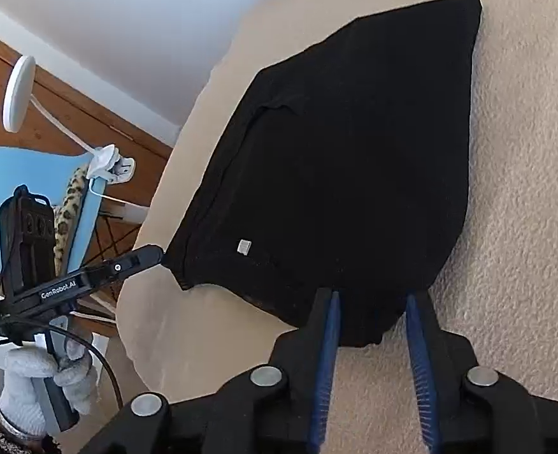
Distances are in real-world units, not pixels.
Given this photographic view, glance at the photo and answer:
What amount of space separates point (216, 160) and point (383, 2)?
0.207 m

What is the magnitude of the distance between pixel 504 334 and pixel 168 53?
1221mm

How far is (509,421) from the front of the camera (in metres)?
0.057

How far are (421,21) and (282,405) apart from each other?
223 mm

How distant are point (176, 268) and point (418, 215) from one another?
24.6cm

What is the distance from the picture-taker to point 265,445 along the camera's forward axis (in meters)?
0.068

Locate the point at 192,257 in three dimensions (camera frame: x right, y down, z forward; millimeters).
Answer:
(-72, 25, 319)

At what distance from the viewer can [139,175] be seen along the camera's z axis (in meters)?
1.624

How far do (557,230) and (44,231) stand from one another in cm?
40.2

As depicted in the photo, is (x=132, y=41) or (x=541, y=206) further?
(x=132, y=41)

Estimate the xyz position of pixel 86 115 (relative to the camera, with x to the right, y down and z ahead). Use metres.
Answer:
(-0.824, -0.437, 1.458)

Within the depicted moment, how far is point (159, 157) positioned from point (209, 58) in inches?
29.65

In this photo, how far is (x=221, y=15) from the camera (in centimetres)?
82.0

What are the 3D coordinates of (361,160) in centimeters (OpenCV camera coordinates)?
(4.1, -3.3, 19.2)

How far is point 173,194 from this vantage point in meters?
0.468

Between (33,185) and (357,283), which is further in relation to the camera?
(33,185)

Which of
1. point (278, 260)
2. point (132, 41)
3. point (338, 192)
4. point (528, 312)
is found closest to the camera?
point (528, 312)

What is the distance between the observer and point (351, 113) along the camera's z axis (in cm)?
20.5

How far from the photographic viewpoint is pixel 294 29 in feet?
1.295

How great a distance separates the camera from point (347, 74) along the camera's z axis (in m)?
0.220

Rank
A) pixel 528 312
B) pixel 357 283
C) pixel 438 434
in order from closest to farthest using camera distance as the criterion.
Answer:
pixel 438 434 → pixel 528 312 → pixel 357 283

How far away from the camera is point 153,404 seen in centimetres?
7.5
